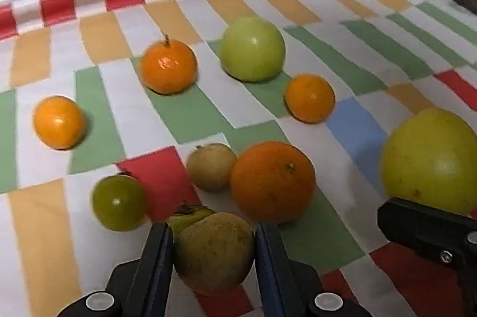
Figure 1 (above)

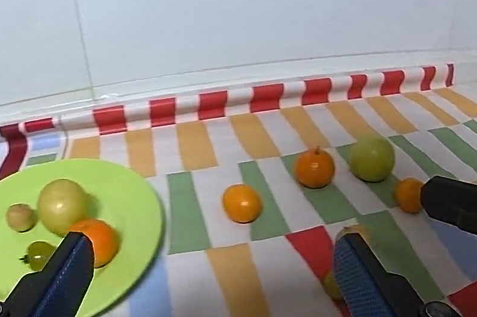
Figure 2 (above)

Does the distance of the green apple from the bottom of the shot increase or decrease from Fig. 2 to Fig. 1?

increase

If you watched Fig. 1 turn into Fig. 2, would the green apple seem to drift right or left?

right

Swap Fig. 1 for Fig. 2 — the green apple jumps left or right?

right

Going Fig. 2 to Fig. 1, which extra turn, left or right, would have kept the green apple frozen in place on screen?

left

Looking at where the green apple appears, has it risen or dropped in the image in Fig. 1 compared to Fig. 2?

risen

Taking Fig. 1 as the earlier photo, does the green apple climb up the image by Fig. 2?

no

